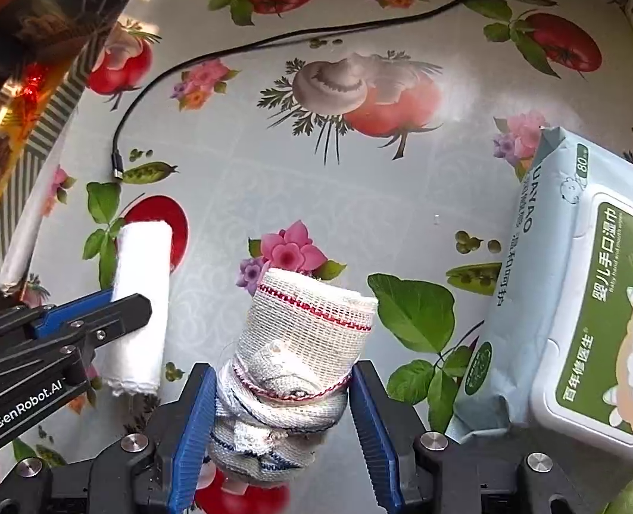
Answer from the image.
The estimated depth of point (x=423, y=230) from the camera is 0.193 m.
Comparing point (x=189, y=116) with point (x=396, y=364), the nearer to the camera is point (x=396, y=364).
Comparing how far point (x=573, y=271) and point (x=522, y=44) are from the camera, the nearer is point (x=573, y=271).
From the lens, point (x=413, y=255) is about 0.191 m away.
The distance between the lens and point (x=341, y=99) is 0.227 m.
